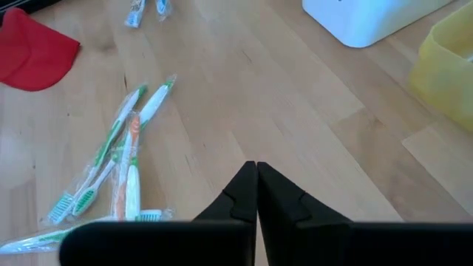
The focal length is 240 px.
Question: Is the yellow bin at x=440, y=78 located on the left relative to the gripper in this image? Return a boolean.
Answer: false

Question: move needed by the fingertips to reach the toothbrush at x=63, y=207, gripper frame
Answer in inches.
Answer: left: 7.6in, down: 4.2in, forward: 4.3in

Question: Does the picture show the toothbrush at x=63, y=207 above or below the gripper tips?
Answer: below

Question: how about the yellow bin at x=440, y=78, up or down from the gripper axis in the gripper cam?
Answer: up

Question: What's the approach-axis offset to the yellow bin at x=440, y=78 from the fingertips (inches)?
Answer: 5.0in

